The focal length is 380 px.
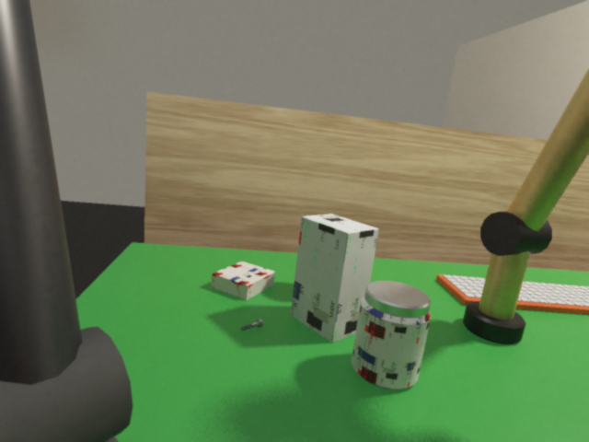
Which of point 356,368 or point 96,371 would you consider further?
point 356,368

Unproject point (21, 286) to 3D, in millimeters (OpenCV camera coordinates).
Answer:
(-163, 39, 225)

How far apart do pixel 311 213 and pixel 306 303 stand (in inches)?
20.62

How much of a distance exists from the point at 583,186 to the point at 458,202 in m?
0.412

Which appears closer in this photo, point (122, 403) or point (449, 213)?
point (122, 403)

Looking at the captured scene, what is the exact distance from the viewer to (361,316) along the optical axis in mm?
468

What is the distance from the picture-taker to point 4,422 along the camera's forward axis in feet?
0.685

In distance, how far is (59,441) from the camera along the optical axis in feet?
0.745

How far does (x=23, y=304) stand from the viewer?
225mm

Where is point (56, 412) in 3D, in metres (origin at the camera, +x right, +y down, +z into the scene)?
(-0.143, 0.115, 0.226)

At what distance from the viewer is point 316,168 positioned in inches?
41.53

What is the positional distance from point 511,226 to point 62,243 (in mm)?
573

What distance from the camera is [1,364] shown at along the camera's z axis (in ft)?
0.722

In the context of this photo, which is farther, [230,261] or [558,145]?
[230,261]

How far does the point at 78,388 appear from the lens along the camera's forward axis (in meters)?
0.239

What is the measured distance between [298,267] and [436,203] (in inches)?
27.17

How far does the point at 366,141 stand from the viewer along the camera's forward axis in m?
1.054
